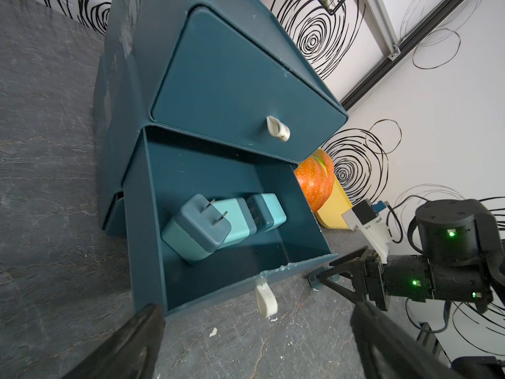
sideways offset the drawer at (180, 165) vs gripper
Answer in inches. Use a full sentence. For the fingers to line up with the drawer at (180, 165), the hand should shift 3.3 inches to the left.
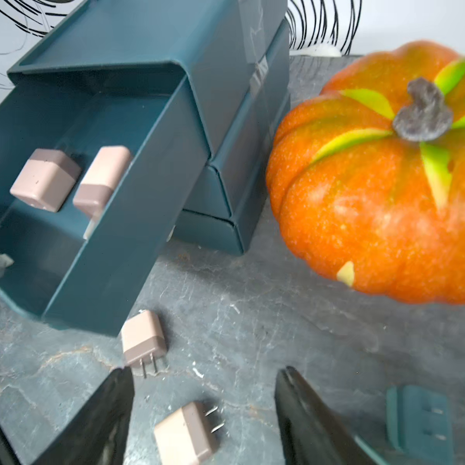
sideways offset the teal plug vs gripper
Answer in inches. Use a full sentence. For the fingers to line up with the teal plug, the hand should shift 5.7 inches to the right.
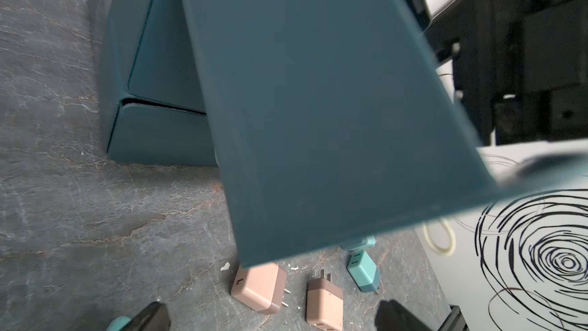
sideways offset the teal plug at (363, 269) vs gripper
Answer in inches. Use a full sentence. For the fingers to line up with the teal plug at (363, 269), the hand should shift 5.4 inches to the right.
